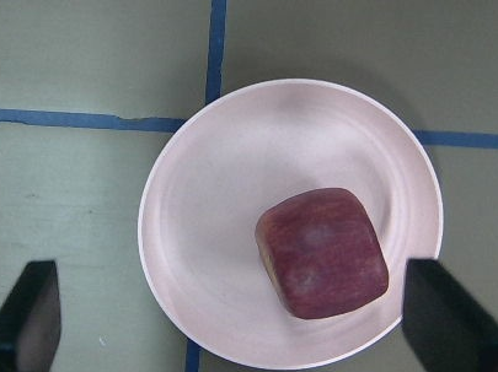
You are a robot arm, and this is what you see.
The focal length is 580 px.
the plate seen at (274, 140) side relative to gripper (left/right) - right
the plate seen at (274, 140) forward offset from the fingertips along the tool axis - 8.9 in
